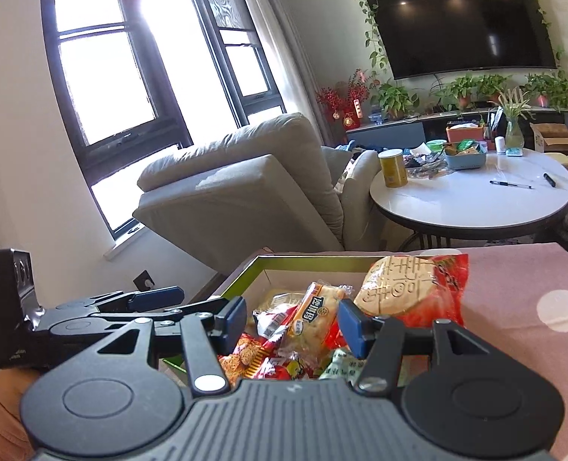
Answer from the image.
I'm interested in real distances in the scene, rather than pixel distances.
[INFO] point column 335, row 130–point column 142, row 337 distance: 2.38 metres.
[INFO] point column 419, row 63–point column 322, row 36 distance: 0.85 metres.
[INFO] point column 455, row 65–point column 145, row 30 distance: 2.15 metres.
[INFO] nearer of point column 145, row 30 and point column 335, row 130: Point column 145, row 30.
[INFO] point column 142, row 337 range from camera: 0.07 metres.
